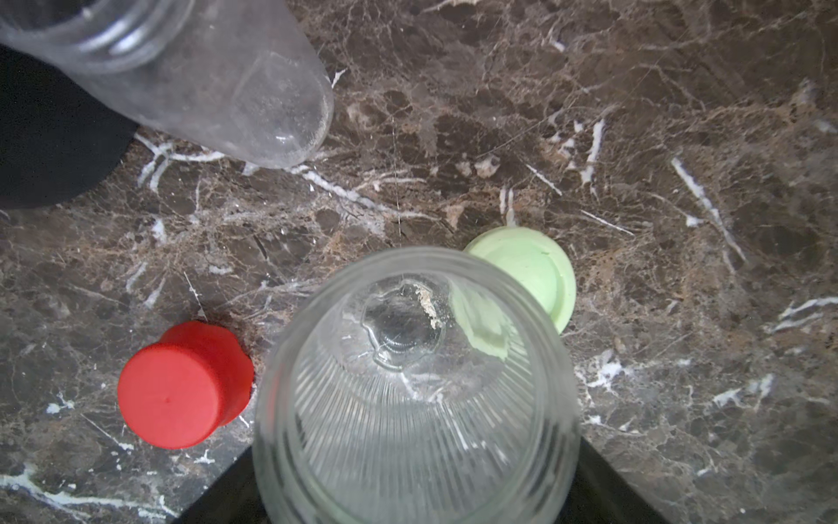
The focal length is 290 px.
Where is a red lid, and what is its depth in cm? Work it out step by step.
Pixel: (177, 385)
Opposite edges: (155, 342), (215, 430)
Size in the image = sqrt((215 - 155)^2 + (430 - 342)^2) = 107 px
Actual size ≈ 6.2 cm
Distance = focal length * actual size / size in the image = 290 * 6.2 / 107 = 16.8 cm
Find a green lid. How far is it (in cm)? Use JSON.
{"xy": [531, 267], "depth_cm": 19.4}
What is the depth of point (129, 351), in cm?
20.7
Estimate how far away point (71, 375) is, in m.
0.208
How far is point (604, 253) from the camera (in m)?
0.202
